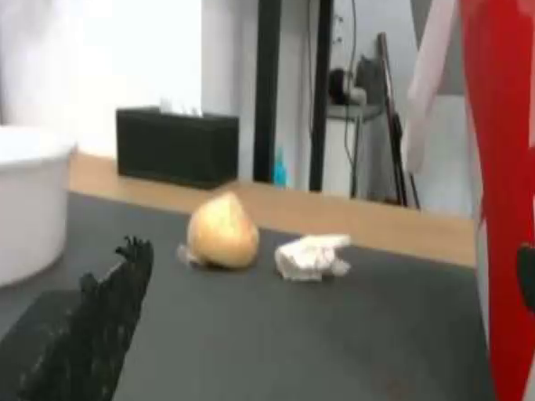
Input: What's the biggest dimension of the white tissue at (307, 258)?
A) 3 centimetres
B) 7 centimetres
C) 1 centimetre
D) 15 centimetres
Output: B
